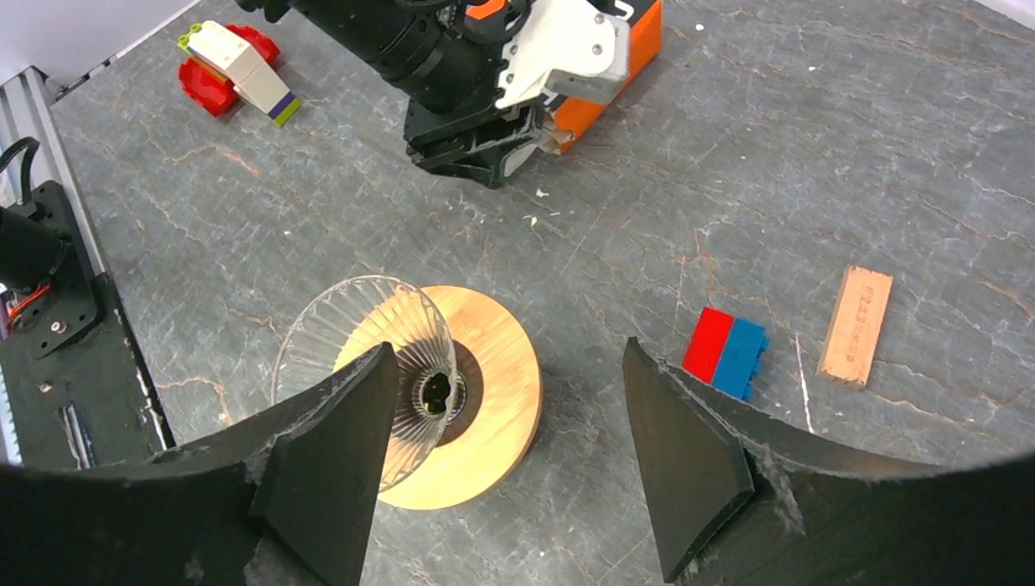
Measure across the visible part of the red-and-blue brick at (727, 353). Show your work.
Physical size ≈ 4.1 cm
Endpoints: (691, 341), (759, 365)
Size in the image = √((759 − 691)² + (365 − 341)²) = 72 px
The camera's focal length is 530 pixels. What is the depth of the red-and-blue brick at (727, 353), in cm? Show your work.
Distance from the camera = focal length × physical size / size in the image = 530 × 4.1 / 72 = 30.2 cm
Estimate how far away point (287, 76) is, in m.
0.537
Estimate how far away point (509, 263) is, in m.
0.406
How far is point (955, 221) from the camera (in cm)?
34.7
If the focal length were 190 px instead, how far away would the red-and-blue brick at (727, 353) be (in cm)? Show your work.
Distance from the camera = focal length × physical size / size in the image = 190 × 4.1 / 72 = 10.8 cm
